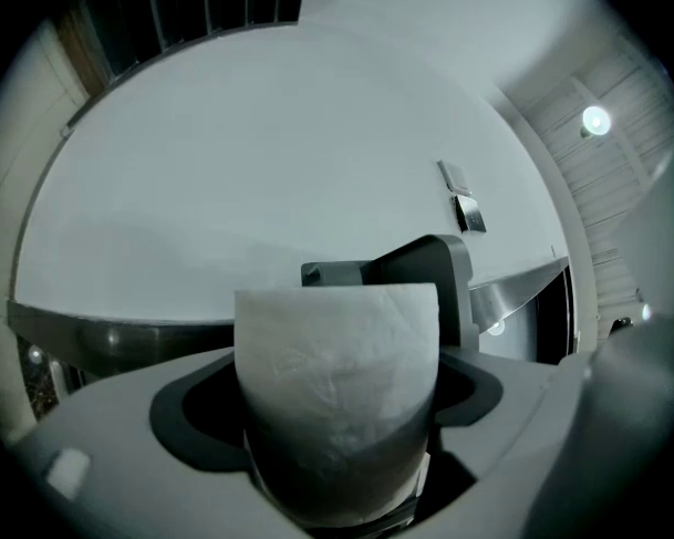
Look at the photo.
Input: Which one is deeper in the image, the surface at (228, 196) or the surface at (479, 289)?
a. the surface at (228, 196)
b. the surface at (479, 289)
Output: b. the surface at (479, 289)
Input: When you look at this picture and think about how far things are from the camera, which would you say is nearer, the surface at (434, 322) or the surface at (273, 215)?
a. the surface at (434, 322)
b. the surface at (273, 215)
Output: a. the surface at (434, 322)
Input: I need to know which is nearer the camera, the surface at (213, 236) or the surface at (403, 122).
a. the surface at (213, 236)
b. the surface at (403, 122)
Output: a. the surface at (213, 236)
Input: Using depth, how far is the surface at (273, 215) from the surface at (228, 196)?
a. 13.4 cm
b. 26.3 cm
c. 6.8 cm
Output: c. 6.8 cm
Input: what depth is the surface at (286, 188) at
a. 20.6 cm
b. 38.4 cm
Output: a. 20.6 cm
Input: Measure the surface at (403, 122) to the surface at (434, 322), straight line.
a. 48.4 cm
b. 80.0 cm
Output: a. 48.4 cm
